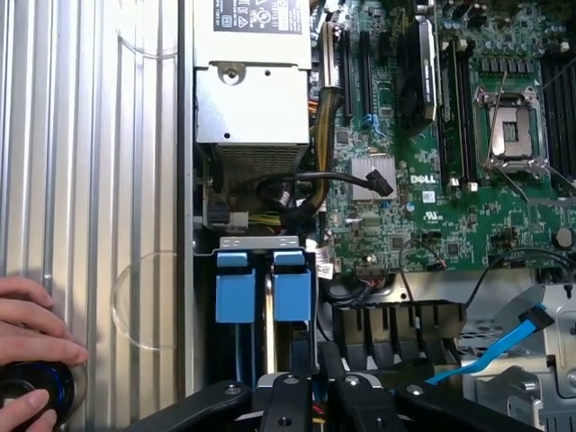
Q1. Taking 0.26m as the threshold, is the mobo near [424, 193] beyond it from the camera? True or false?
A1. true

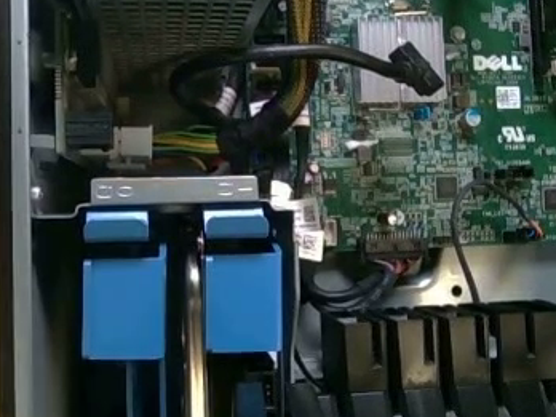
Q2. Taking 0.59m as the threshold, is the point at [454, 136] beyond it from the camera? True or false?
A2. false

